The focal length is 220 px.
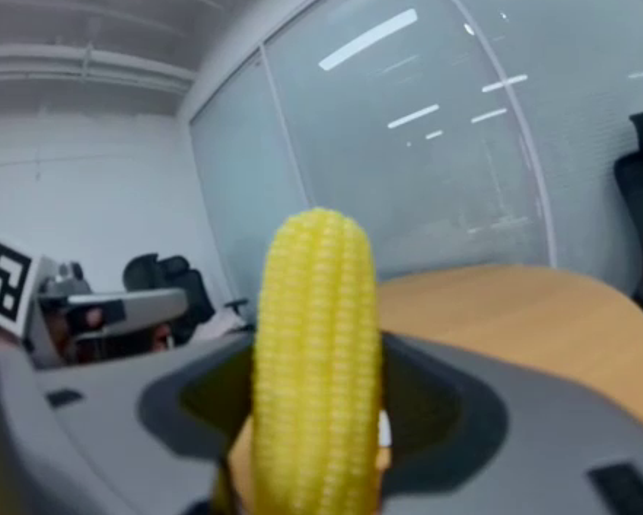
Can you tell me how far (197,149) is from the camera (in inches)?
66.07

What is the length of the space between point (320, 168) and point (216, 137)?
1.038 metres

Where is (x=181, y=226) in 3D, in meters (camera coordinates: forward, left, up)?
(1.763, 1.263, 0.252)

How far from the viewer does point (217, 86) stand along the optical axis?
1.318 meters

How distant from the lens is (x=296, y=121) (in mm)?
1093

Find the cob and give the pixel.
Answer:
[315,401]

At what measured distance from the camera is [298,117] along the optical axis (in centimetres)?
108.2

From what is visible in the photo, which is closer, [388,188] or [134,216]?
[388,188]

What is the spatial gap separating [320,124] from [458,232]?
2.819 ft

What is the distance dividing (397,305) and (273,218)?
0.972 metres

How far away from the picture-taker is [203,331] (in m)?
1.557

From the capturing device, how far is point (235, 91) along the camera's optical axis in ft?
4.140

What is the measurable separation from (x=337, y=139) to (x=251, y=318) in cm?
161.5

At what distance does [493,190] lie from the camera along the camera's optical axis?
0.710 meters

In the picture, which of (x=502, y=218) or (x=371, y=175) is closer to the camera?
(x=502, y=218)

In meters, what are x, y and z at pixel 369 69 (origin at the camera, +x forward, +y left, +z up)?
(0.799, -0.234, 0.871)

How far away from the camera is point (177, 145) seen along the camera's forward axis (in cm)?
177.0

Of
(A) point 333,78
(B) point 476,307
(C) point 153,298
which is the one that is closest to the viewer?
(C) point 153,298
